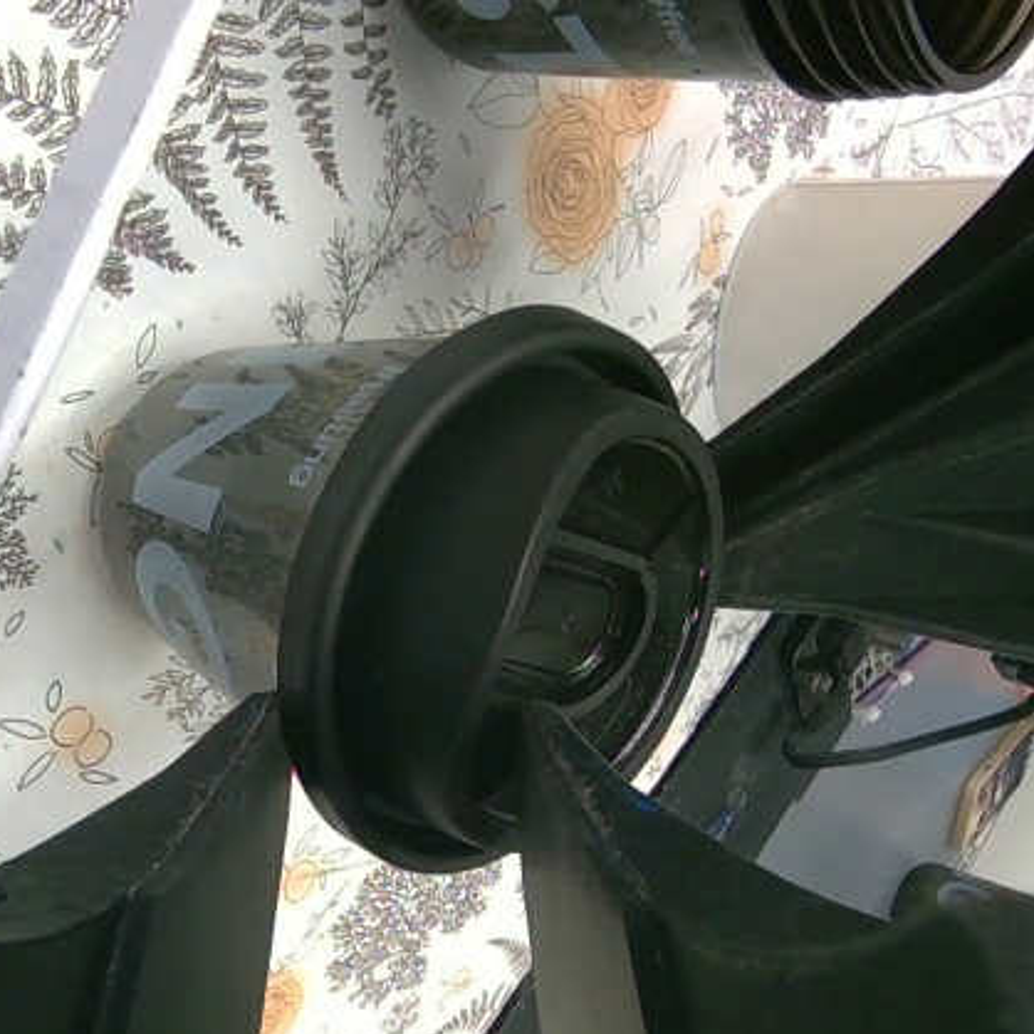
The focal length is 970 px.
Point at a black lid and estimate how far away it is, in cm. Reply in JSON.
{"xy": [508, 550], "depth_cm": 12.2}
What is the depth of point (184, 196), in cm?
19.4
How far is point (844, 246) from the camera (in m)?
0.314
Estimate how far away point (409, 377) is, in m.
0.130
